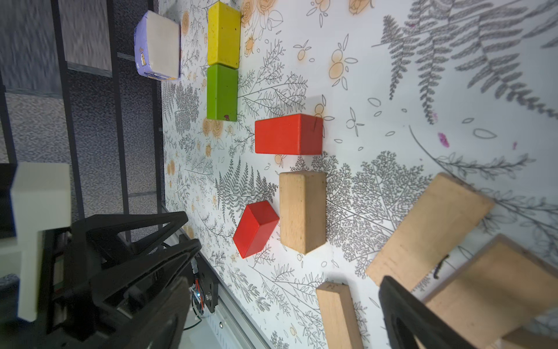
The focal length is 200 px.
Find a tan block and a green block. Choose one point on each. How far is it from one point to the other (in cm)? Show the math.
Tan block: at (301, 184), depth ≈ 15.0 cm
Green block: at (221, 75), depth ≈ 24.2 cm
Difference across the image ≈ 15.1 cm
Depth difference = 24.2 - 15.0 = 9.2 cm
Distance = √(difference across the image² + depth difference²) = √(15.1² + 9.2²) = 17.7 cm
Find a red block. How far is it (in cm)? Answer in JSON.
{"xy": [289, 135], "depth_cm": 15.5}
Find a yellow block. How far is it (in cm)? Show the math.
Location: (223, 44)
Opposite edges: (208, 34), (240, 35)
Size in the image = √((240 - 208)² + (35 - 34)²) = 32 px
True size ≈ 3.7 cm
Depth = focal length · true size / size in the image = 200 · 3.7 / 32 = 23.1 cm
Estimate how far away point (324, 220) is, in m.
0.168
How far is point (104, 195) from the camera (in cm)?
53.1
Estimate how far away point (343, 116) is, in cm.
15.2
